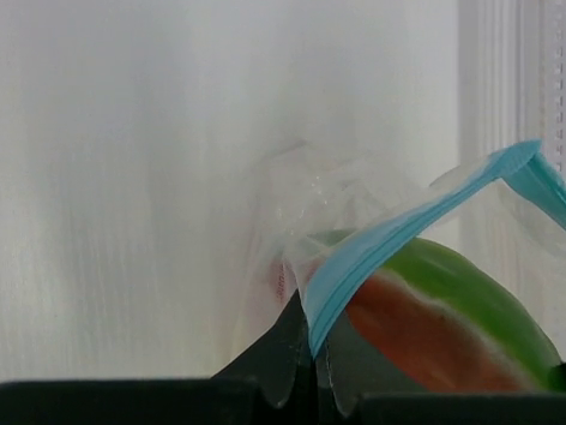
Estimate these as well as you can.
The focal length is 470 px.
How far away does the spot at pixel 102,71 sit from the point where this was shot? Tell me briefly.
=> I'd estimate 21.6 cm.
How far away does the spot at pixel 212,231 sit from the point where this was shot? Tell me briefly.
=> I'd estimate 23.5 cm.
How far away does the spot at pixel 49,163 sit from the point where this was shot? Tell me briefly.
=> I'd estimate 20.9 cm.
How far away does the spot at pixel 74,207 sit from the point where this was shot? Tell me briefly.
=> I'd estimate 21.2 cm.
